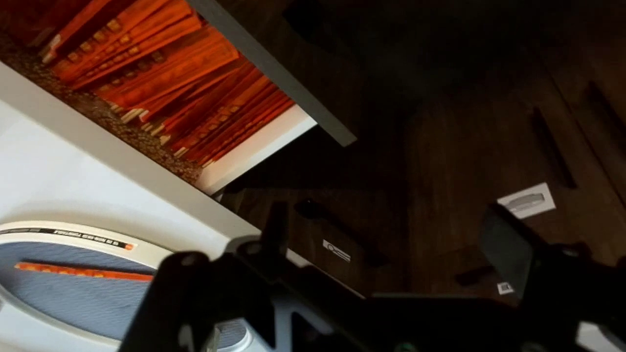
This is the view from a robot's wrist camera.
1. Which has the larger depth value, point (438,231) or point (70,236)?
point (438,231)
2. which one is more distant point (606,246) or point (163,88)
point (606,246)
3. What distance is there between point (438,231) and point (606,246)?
approx. 311 millimetres
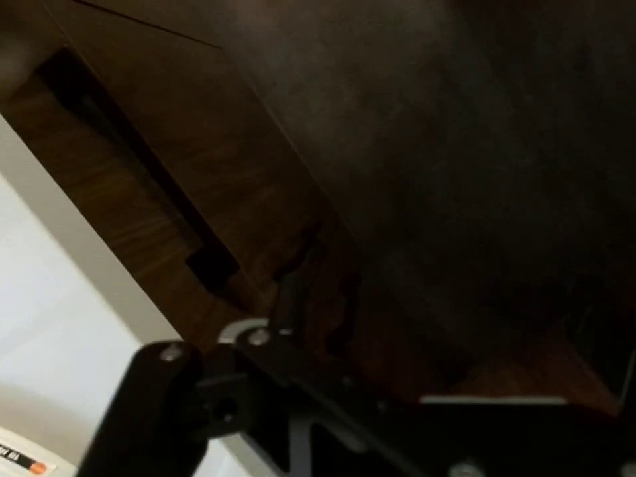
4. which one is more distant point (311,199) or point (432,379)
point (432,379)
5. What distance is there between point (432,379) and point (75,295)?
approx. 940 millimetres
